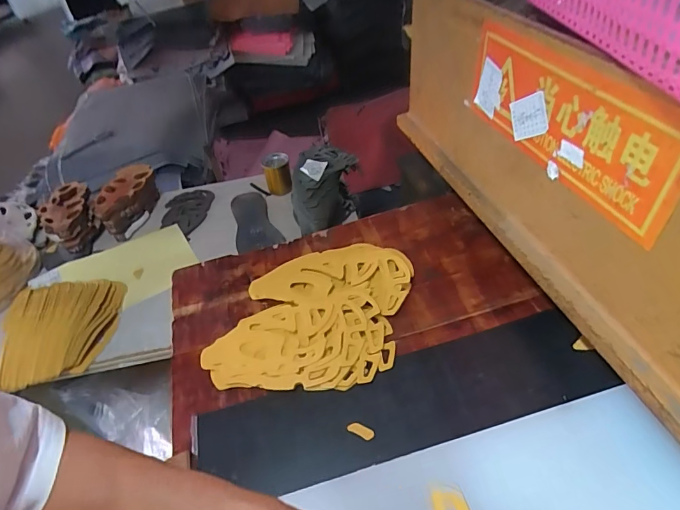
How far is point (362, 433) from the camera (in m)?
0.54
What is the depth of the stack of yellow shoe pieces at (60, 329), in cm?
87.3
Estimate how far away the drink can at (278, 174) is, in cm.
115.3
